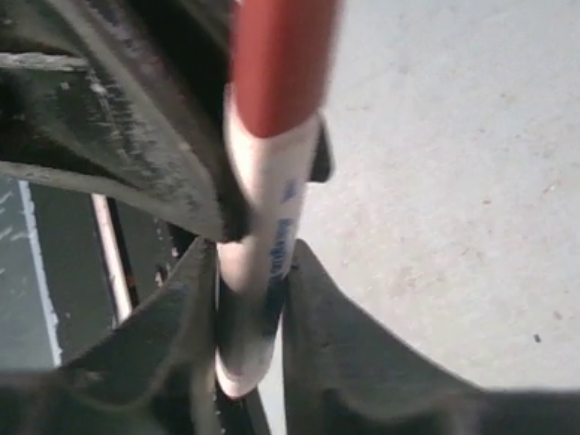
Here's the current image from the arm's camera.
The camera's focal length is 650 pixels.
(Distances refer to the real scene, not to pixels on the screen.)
1. What's the length of the vector from the point at 358,17 to the point at 269,346?
27.4 cm
2. Tell me if the point at 497,329 is nearer to the camera than 13 cm.
no
3. What's the depth to the point at 358,17?
36.0 cm
4. Measure how far the point at 174,361 and the point at 217,35 are from each other.
5.0 cm
5. I'd like the distance from the camera to the point at 217,35.
9.9 cm
6. How far away from the viewer does the point at 174,361 sit?
8.0 cm
7. Estimate the true distance between the point at 301,171 and the point at 147,24.
3.7 cm
